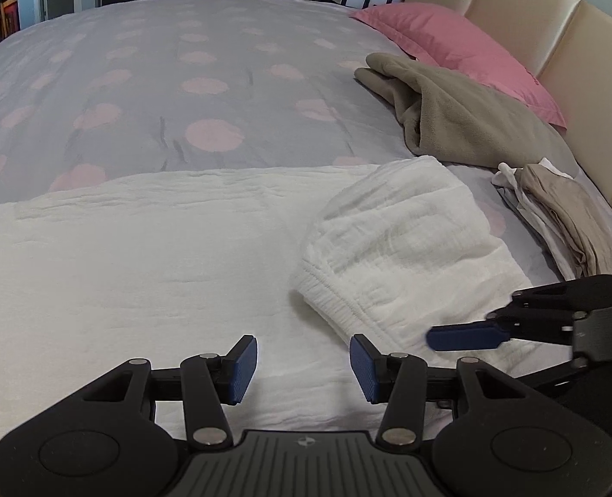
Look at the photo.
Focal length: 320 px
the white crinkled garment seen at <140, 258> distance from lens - 24 cm.
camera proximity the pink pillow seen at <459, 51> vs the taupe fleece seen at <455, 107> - The taupe fleece.
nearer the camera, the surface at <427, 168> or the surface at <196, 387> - The surface at <196, 387>.
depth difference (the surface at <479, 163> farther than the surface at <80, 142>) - 14 cm.
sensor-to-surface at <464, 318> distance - 25 cm.
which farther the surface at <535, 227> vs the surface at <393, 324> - The surface at <535, 227>.
